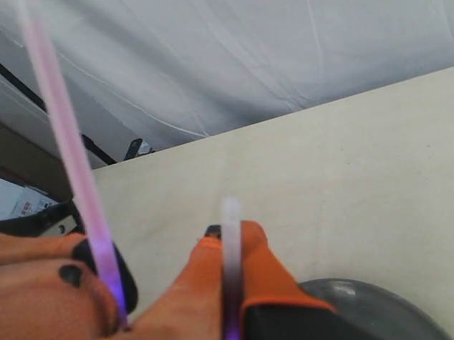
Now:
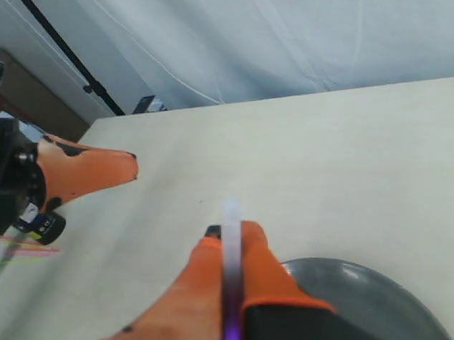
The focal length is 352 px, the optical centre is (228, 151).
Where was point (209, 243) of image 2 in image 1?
on the gripper
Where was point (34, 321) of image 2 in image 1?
out of view
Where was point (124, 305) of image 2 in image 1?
out of view
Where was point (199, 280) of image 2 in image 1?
on the gripper
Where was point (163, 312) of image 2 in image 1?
on the gripper
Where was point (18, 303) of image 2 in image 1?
out of view
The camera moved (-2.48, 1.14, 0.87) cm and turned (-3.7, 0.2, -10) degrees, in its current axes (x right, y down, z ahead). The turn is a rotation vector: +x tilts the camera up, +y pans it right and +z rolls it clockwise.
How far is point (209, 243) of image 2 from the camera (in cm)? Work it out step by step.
In image 1: it moves with the camera, so can't triangulate
Estimated depth ≈ 10.1 cm
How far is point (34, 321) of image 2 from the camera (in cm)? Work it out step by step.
In image 1: out of view, so can't triangulate
Estimated depth ≈ 46.4 cm
